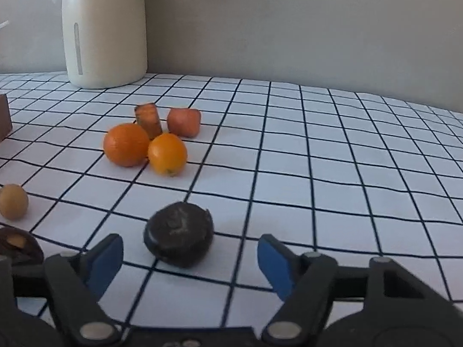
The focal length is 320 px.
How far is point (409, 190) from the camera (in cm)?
23.9
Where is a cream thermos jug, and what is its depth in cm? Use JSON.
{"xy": [103, 2], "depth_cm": 40.3}
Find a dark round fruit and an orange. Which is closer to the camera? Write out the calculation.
Dark round fruit: at (179, 233), depth ≈ 17.6 cm
Orange: at (167, 153), depth ≈ 25.3 cm
Compare the depths: 17.6 < 25.3
Closer to the camera: dark round fruit
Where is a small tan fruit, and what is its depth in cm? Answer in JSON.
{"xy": [10, 199], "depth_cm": 20.4}
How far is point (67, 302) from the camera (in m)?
0.066
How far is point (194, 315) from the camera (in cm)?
15.3
